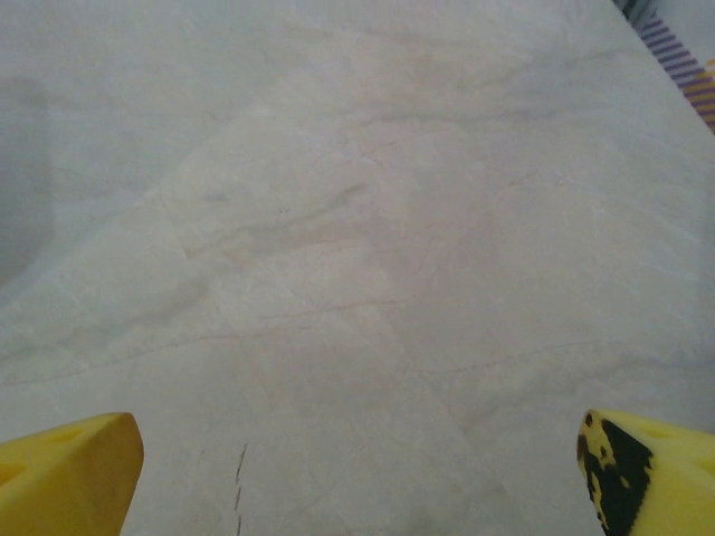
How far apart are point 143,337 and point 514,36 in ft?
1.10

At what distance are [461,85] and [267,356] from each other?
22.2cm

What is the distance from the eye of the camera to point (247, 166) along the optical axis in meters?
0.23

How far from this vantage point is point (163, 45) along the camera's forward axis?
0.28 metres

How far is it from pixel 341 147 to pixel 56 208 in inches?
5.67

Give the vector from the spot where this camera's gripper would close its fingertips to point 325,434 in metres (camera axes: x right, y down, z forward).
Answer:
(-0.011, 0.026, 0.068)

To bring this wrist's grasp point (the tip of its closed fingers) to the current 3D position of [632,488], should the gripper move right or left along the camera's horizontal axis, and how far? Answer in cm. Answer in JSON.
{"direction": "right", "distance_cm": 4.8}

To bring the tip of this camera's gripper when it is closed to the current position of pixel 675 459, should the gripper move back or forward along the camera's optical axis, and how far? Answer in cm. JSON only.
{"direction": "back", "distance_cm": 2.4}

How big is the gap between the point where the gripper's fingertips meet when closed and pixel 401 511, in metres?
0.08

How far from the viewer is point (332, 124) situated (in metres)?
0.26

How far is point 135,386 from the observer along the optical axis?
0.16 m

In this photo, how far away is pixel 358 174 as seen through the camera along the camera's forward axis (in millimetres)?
235

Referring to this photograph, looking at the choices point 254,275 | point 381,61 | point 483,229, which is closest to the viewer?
point 254,275

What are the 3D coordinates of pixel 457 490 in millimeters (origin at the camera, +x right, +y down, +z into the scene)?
(37, 79, 155)

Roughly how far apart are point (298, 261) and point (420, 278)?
0.185 feet

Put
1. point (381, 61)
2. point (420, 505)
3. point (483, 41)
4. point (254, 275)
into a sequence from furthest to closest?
1. point (483, 41)
2. point (381, 61)
3. point (254, 275)
4. point (420, 505)

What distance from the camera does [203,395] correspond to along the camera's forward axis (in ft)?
0.54

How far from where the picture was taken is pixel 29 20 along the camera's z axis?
0.922 feet

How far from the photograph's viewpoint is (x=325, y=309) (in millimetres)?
189

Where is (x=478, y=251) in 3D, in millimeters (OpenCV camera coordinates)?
(62, -9, 215)

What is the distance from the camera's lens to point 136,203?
0.686ft

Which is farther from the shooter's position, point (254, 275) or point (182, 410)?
point (254, 275)

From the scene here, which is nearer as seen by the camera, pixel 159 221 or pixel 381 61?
pixel 159 221

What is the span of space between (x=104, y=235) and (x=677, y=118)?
14.12 inches

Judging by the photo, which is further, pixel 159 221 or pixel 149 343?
pixel 159 221

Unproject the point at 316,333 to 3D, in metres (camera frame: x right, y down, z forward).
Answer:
(-0.015, 0.026, 0.182)

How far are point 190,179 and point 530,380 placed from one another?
185 mm
